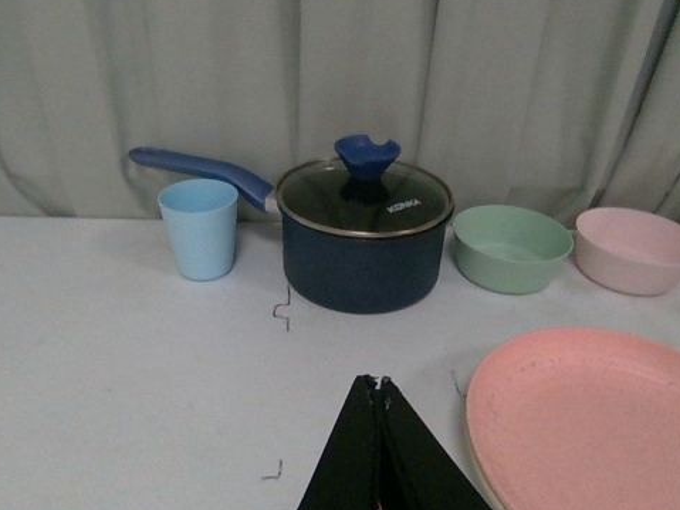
The point at (623, 100) appears at a camera distance of 58.0 cm.
The distance between the lens and the pink plate at (623, 452) is 39.8 cm.
Between the point at (87, 407) and the point at (335, 186), the object deeper in the scene is the point at (335, 186).
The point at (670, 60) appears at a camera distance of 56.8 cm.
The depth at the point at (540, 252) is 62.1 cm.
Between the point at (284, 114) and the point at (315, 408), the nearer to the camera turns out to be the point at (315, 408).
